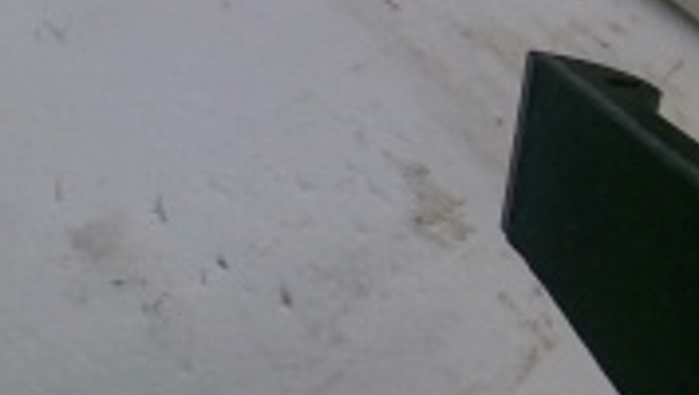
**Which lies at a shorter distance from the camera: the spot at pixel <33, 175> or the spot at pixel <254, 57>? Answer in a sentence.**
Of the spot at pixel <33, 175> and the spot at pixel <254, 57>, nearest the camera position is the spot at pixel <33, 175>.

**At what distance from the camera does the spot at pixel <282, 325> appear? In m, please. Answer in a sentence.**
The spot at pixel <282, 325> is at a depth of 0.167 meters.

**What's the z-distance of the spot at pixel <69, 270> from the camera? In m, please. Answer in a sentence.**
The spot at pixel <69, 270> has a depth from the camera of 0.158 meters.

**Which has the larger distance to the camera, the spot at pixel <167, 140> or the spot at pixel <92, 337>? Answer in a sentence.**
Out of the spot at pixel <167, 140> and the spot at pixel <92, 337>, the one further from the camera is the spot at pixel <167, 140>.

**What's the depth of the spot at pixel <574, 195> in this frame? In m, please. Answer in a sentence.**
In camera coordinates, the spot at pixel <574, 195> has a depth of 0.102 meters.

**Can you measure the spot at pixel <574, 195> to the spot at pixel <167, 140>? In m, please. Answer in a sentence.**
distance from the spot at pixel <574, 195> to the spot at pixel <167, 140> is roughly 0.105 meters

